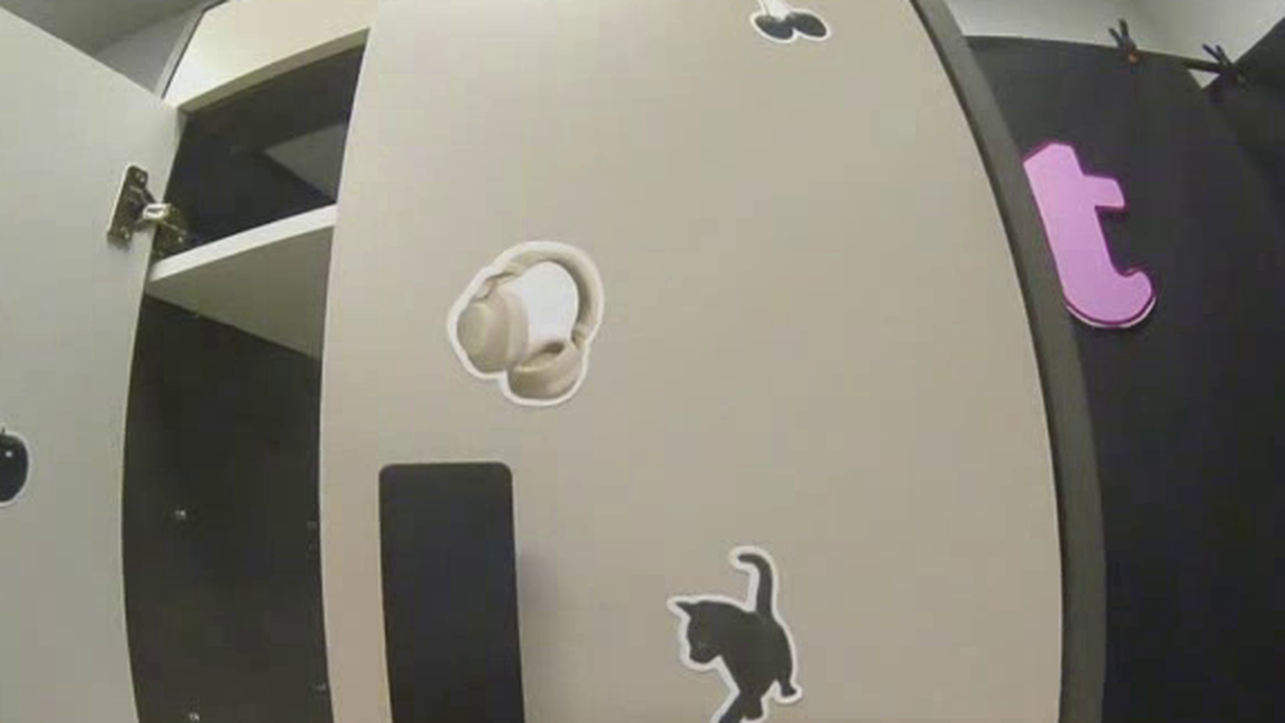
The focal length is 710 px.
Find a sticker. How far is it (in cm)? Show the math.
Position in the image: (737, 636)
Edge pixels: (680, 655), (789, 629)
Size in pixels = √((789 − 680)² + (655 − 629)²) = 112 px
True size ≈ 3.9 cm
Depth = focal length × true size ÷ size in pixels = 710 × 3.9 ÷ 112 = 24.7 cm
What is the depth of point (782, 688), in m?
0.232
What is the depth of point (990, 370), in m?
0.241
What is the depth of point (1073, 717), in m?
0.216
